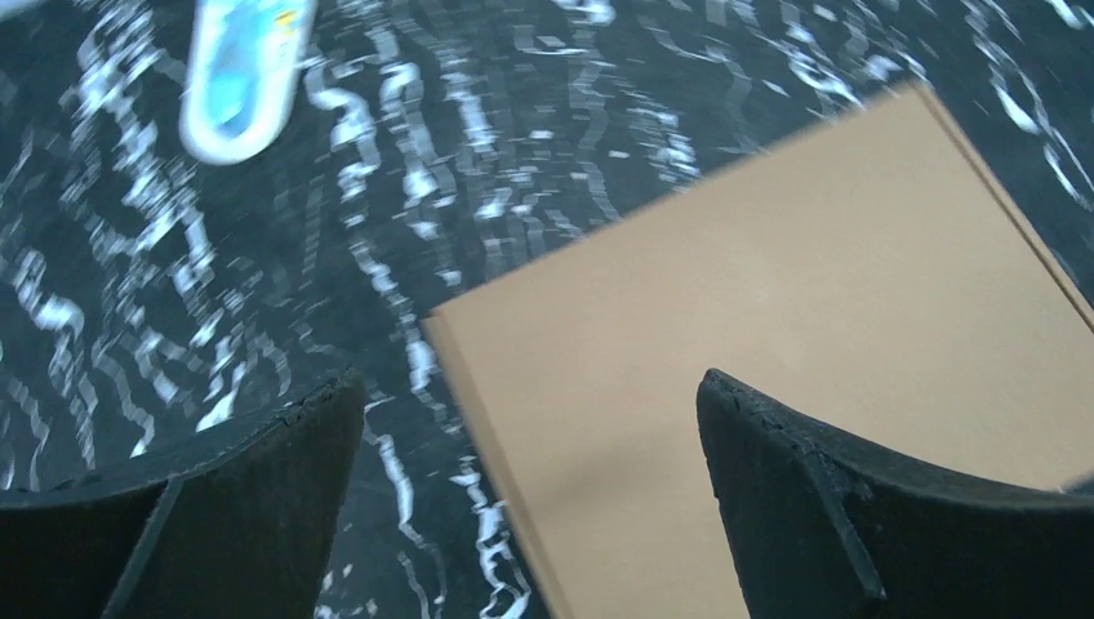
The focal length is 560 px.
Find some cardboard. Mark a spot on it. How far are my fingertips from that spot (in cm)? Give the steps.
Where the fingertips would meet: pixel (527, 381), depth ~ 14.9 cm
Cardboard: pixel (845, 274), depth ~ 24.5 cm
Ahead = object depth - fingertip depth = 24.5 - 14.9 = 9.6 cm
Right of the fingertips ~ 13.9 cm
Down from the fingertips ~ -3.6 cm
Distance = sqrt(ahead**2 + right**2 + down**2) = sqrt(9.6**2 + 13.9**2 + (-3.6)**2) = 17.3 cm
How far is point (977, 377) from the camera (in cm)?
23.2
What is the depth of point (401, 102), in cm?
35.4
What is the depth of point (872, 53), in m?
0.33
